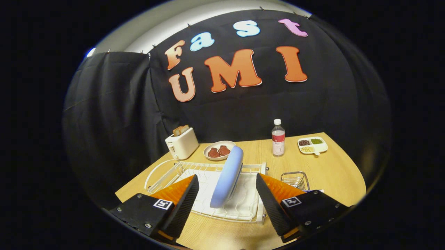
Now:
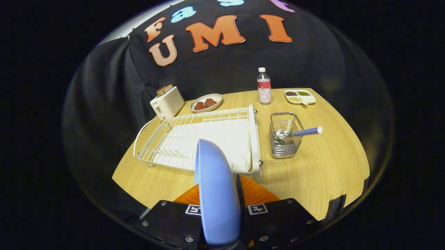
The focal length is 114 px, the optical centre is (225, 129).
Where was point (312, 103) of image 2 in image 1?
[324, 151]
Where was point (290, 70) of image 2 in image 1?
[304, 115]
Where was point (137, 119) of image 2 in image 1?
[149, 149]
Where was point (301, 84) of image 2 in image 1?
[316, 129]
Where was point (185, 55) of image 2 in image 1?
[203, 94]
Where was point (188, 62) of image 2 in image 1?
[205, 102]
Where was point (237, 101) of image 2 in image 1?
[250, 150]
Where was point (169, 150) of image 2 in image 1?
hidden
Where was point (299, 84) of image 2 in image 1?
[313, 130]
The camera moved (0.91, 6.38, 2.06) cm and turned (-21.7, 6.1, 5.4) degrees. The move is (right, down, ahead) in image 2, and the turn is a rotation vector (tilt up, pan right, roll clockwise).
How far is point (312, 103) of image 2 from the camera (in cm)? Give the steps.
Match in image 1: (324, 151)
Lens distortion: too large to triangulate
Depth by eye ≈ 41.0 cm
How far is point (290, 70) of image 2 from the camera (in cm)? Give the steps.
Match in image 1: (304, 115)
Lens distortion: too large to triangulate
Depth by eye ≈ 55.3 cm
